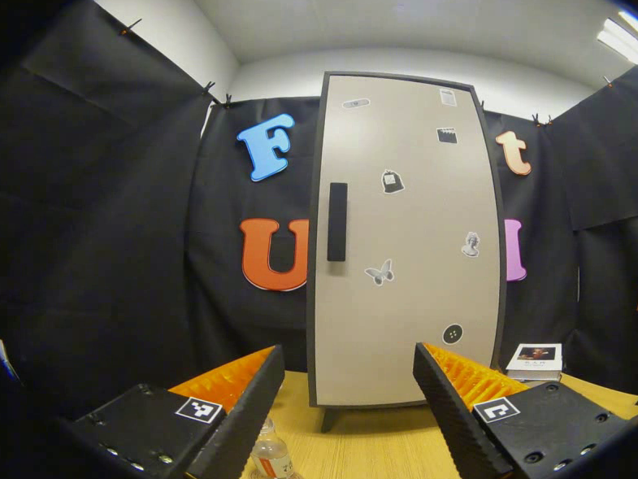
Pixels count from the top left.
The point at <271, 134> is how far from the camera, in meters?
Approximately 1.033 meters
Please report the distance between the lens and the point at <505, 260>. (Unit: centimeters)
Approximately 41.6 centimeters
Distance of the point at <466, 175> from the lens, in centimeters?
Approximately 44.3 centimeters
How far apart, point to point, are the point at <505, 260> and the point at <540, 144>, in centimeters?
Approximately 102.0 centimeters
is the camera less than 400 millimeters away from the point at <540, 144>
No
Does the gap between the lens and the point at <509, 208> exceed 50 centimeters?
Yes
